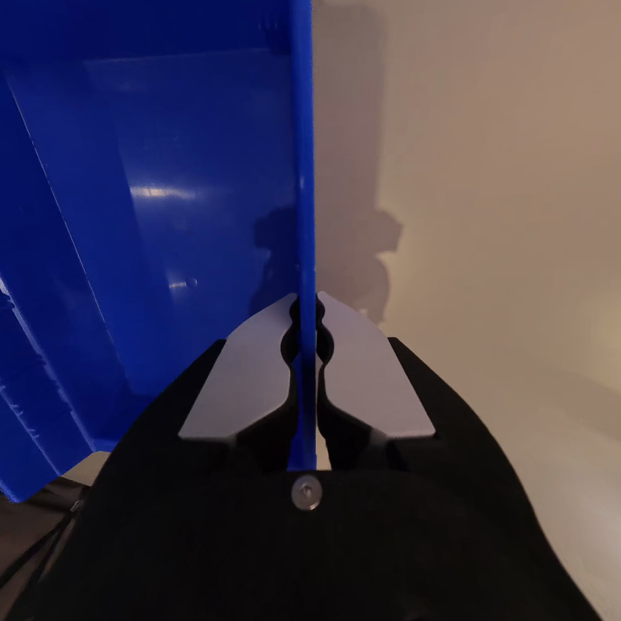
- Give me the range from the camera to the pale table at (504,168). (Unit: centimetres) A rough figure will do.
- Close to 15 centimetres.
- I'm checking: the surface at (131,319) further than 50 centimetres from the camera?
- Nope
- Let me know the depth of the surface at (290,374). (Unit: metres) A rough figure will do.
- Approximately 0.08 metres.
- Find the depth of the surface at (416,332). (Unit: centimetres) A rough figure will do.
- Looks like 19 centimetres.
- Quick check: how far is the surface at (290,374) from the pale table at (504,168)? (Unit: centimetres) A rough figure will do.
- Best guess: 16 centimetres.
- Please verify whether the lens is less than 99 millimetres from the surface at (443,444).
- Yep
